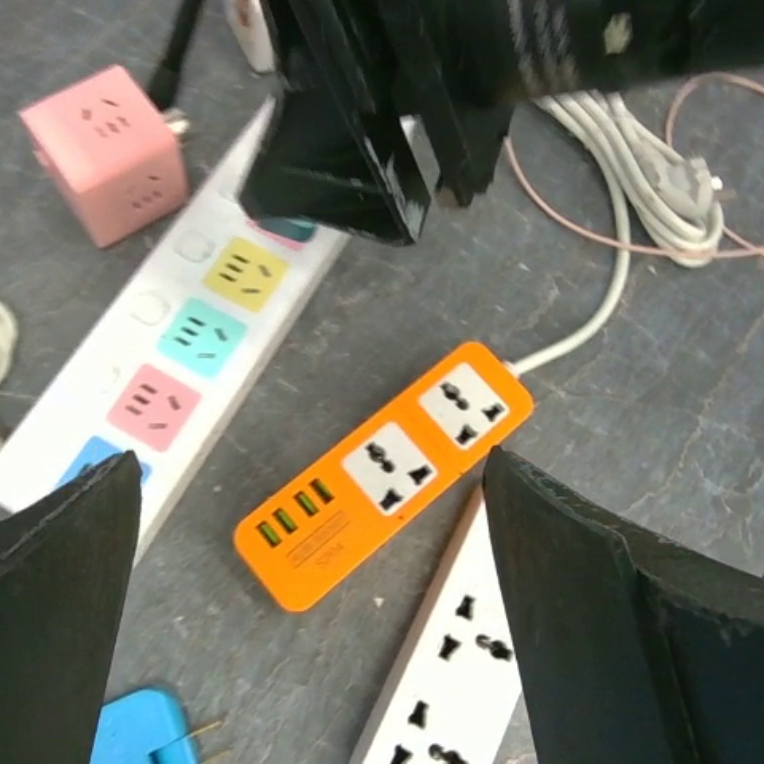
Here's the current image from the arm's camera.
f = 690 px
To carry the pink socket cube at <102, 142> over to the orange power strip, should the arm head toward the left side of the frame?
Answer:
no
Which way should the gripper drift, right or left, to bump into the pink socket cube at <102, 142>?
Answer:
left
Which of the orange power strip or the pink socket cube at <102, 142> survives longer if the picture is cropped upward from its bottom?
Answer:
the pink socket cube
